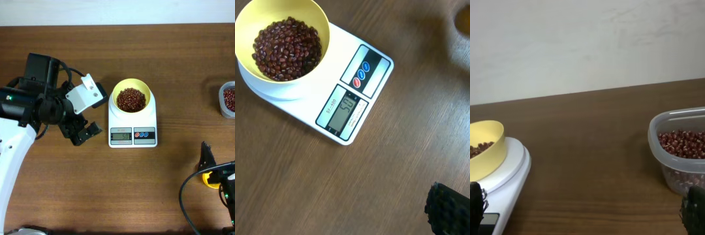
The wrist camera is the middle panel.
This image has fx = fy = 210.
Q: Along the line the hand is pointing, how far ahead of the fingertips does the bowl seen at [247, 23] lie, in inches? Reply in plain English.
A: The forward offset of the bowl seen at [247, 23] from the gripper's fingertips along the tool axis is 9.0 inches.
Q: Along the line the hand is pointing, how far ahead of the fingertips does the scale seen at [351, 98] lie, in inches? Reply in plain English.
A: The forward offset of the scale seen at [351, 98] from the gripper's fingertips along the tool axis is 8.9 inches.
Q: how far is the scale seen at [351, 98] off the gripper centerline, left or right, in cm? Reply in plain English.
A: Lining my fingers up with the scale seen at [351, 98] takes a sideways move of 2.8 centimeters to the right.
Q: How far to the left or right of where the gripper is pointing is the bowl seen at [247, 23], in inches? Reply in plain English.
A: I need to move sideways to line up with the bowl seen at [247, 23], and the move is 4.3 inches to the left.
